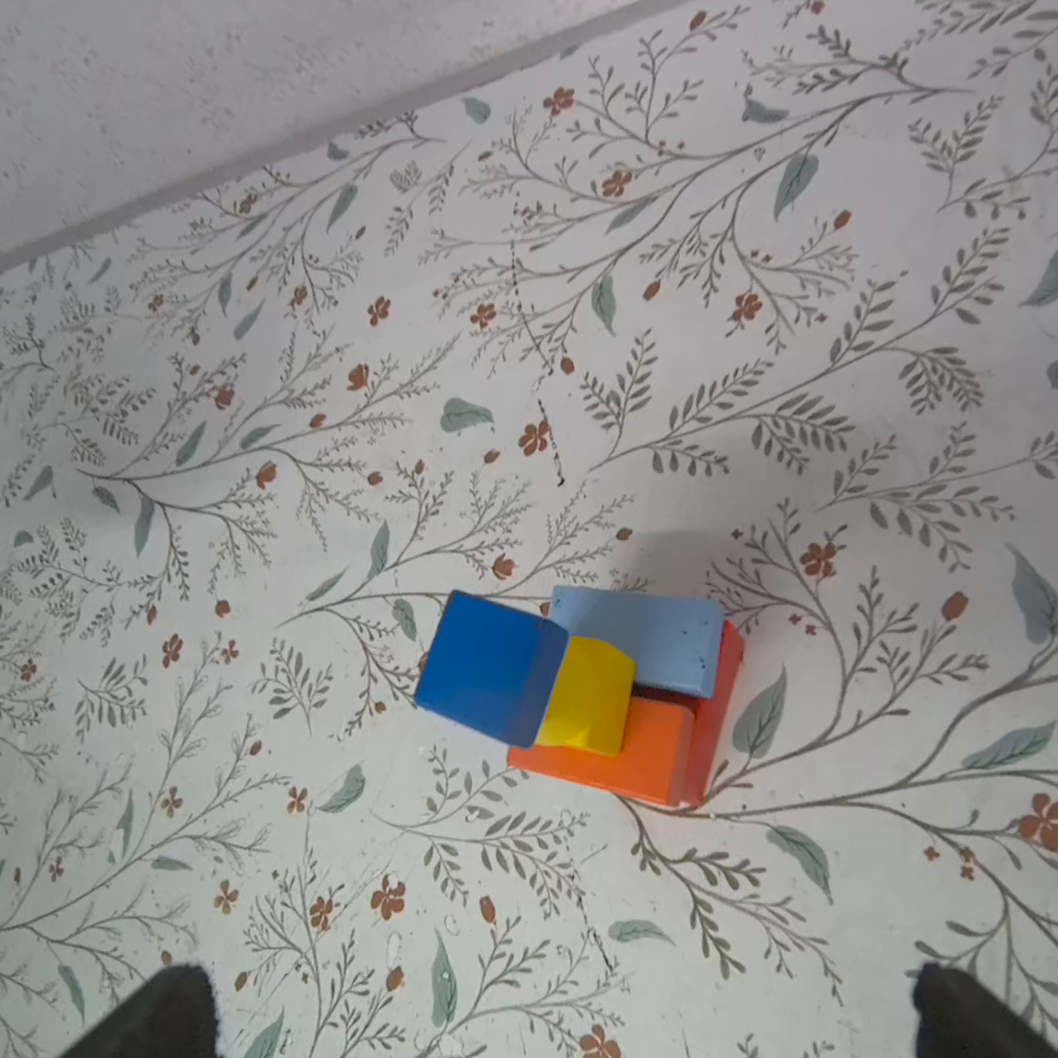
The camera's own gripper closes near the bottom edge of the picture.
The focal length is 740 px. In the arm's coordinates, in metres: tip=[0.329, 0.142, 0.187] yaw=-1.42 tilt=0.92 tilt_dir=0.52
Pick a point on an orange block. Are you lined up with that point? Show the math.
Orange block: pixel (643, 772)
Going straight down, the gripper lands at: (787, 936)
Error right in the picture ≈ -0.032 m
Error up in the picture ≈ 0.046 m
Picture right, in the arm's axes = (cos(yaw), sin(yaw)) = (cos(-1.42), sin(-1.42)) = (0.150, -0.989)
Picture up, in the arm's axes = (-sin(yaw), cos(yaw)) = (0.989, 0.150)
Move = error right * picture right + error up * picture up = -0.032 * (0.150, -0.989) + 0.046 * (0.989, 0.150) = (0.041, 0.039) m
New position = tip + move = (0.329, 0.142) + (0.041, 0.039) = (0.370, 0.181) m
Distance to move = sqrt(0.041^2 + 0.039^2) = 0.057 m
Lined up (within 0.02 m)? 0.057 >= 0.02, so no
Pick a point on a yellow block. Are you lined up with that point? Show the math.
Yellow block: pixel (591, 690)
Going straight down, the gripper lands at: (787, 936)
Error right in the picture ≈ -0.037 m
Error up in the picture ≈ 0.065 m
Picture right, in the arm's axes = (cos(yaw), sin(yaw)) = (cos(-1.42), sin(-1.42)) = (0.150, -0.989)
Picture up, in the arm's axes = (-sin(yaw), cos(yaw)) = (0.989, 0.150)
Move = error right * picture right + error up * picture up = -0.037 * (0.150, -0.989) + 0.065 * (0.989, 0.150) = (0.059, 0.046) m
New position = tip + move = (0.329, 0.142) + (0.059, 0.046) = (0.388, 0.188) m
Distance to move = sqrt(0.059^2 + 0.046^2) = 0.075 m
Lined up (within 0.02 m)? 0.075 >= 0.02, so no
